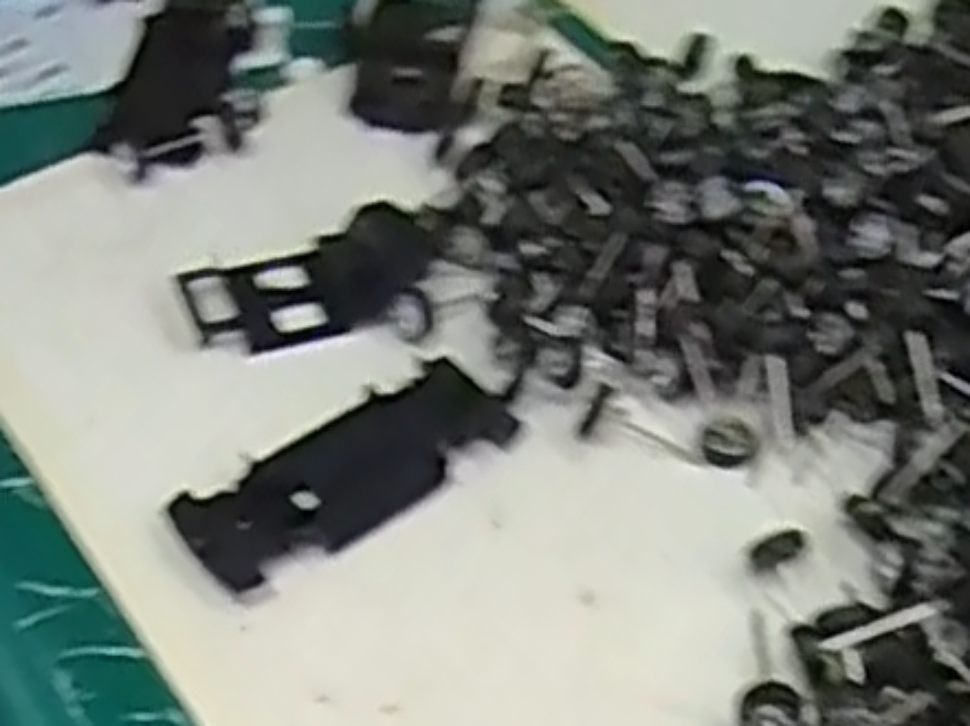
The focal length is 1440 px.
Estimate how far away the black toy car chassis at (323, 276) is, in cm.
55.2
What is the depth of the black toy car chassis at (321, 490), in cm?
49.8
